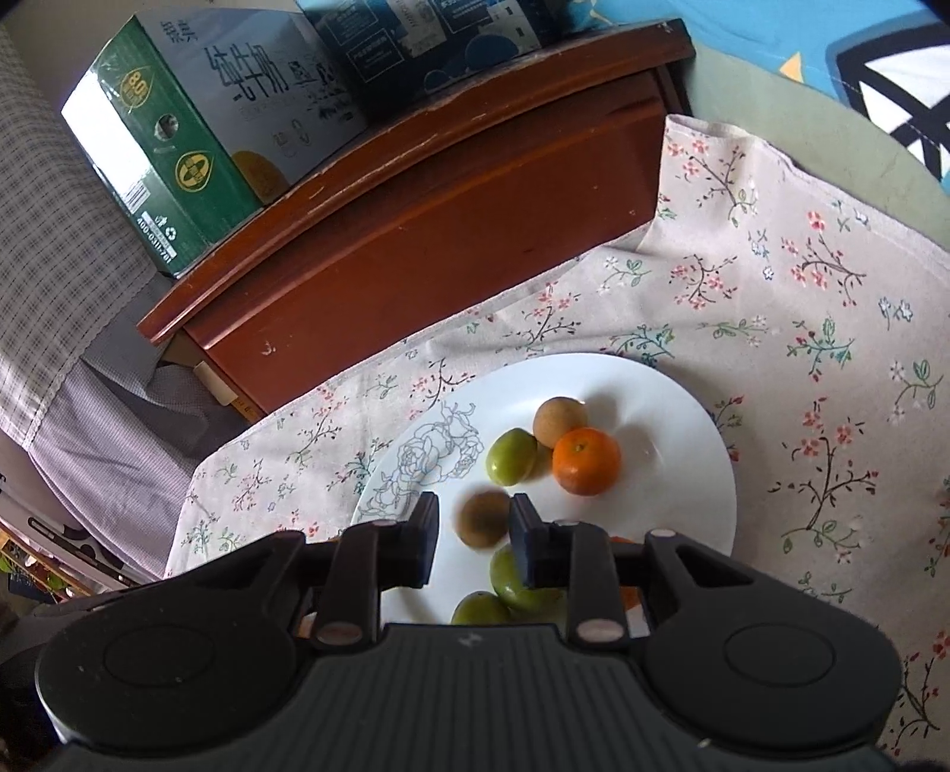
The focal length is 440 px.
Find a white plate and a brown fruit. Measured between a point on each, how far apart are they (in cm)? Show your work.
White plate: pixel (674, 481), depth: about 18.4 cm
Brown fruit: pixel (559, 416), depth: about 21.8 cm
Difference in the image plane: about 5.7 cm
Depth difference = 21.8 - 18.4 = 3.4 cm
Straight-line distance = sqrt(difference in the image plane^2 + depth difference^2) = sqrt(5.7^2 + 3.4^2) = 6.6 cm
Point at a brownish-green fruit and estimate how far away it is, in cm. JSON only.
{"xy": [483, 607], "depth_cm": 16.7}
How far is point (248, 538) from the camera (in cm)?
31.8
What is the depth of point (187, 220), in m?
0.261
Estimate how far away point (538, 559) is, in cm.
9.5
